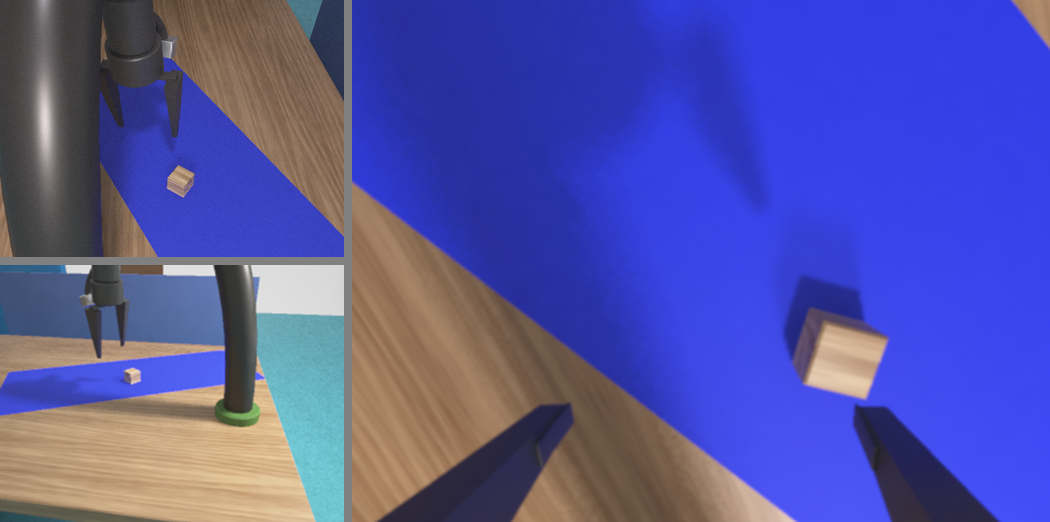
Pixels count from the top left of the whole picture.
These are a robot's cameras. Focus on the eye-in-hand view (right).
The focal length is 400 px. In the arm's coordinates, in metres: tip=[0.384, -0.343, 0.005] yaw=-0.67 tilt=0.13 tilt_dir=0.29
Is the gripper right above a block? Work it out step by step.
Block: at (839, 354)
Going straight down, the gripper lands at: (714, 324)
Offset right in the picture ~ 0.053 m
Offset up in the picture ~ -0.007 m
Picture right, in the arm's axes = (cos(yaw), sin(yaw)) = (cos(-0.67), sin(-0.67)) = (0.784, -0.621)
Picture up, in the arm's axes = (-sin(yaw), cos(yaw)) = (0.621, 0.784)
Move = offset right * picture right + offset up * picture up = 0.053 * (0.784, -0.621) + (-0.007) * (0.621, 0.784) = (0.037, -0.038) m
Target = tip + move = (0.384, -0.343) + (0.037, -0.038) = (0.421, -0.381) m
Length of the move = sqrt(0.037**2 + (-0.038)**2) = 0.053 m
Lined up (within 0.02 m)? 0.053 >= 0.02, so no
